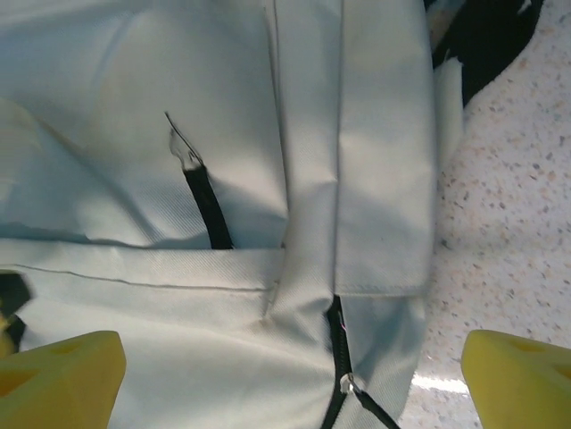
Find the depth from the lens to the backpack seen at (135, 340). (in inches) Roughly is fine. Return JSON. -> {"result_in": 9}
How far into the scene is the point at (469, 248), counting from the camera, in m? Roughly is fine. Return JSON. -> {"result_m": 0.19}
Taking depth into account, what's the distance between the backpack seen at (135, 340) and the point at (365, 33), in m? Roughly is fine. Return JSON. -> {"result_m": 0.22}
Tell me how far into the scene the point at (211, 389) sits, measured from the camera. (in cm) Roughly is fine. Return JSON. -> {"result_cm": 20}
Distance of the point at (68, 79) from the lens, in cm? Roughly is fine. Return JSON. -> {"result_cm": 19}
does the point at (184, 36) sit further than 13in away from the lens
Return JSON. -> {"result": false}
